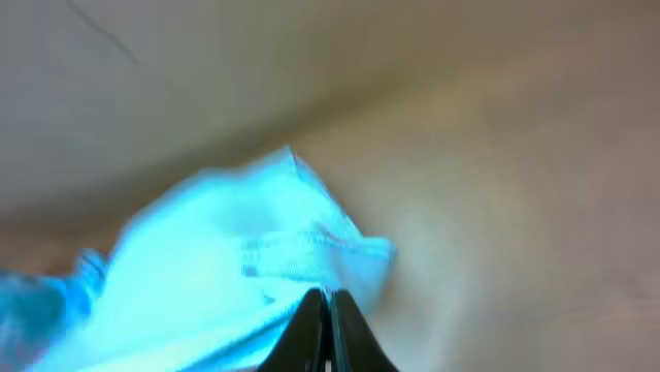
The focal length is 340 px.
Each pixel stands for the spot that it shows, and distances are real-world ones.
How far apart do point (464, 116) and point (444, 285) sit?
0.261 metres

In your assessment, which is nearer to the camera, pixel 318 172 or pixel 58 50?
pixel 58 50

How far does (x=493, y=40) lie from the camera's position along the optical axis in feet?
1.654

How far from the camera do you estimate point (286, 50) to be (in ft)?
1.341

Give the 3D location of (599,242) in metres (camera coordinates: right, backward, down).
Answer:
(0.339, -0.411, 0.072)

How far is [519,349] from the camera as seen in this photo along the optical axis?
39.6cm

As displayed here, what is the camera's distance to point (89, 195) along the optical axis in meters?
0.552

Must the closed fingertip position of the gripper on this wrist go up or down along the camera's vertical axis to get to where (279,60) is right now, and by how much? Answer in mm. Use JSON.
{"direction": "up", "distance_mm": 191}

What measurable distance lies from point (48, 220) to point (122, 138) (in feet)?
0.895

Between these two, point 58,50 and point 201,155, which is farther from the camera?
point 201,155

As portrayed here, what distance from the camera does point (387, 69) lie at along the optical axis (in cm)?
49.6

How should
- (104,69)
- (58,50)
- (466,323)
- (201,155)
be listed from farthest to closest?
(201,155)
(466,323)
(104,69)
(58,50)

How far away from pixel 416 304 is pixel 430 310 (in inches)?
0.77

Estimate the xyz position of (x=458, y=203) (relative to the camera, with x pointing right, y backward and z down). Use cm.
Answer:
(18.8, -47.9, 2.6)

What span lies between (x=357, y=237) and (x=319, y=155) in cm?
16.6

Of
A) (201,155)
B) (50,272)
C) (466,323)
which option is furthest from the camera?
(50,272)

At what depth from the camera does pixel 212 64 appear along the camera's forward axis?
0.395 meters

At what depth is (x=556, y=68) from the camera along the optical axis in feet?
1.664

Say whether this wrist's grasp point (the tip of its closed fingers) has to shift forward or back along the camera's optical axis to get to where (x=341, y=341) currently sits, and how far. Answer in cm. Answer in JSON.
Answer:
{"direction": "back", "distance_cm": 3.1}

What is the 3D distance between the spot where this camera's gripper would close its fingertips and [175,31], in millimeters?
353

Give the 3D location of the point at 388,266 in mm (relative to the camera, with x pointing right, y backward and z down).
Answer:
(87, -476, 116)

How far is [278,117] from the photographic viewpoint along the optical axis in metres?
0.517

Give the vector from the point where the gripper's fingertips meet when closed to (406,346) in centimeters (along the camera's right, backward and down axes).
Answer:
(10.4, -33.8, 17.6)

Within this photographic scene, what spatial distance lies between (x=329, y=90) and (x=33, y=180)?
449 mm

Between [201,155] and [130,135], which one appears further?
[201,155]

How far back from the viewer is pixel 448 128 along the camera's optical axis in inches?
20.63

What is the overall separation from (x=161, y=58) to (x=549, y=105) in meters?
0.526
